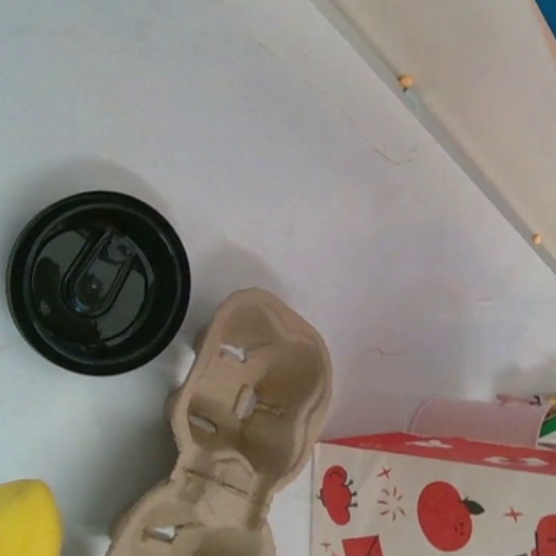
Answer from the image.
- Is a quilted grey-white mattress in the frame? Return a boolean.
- false
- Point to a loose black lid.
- (99, 300)
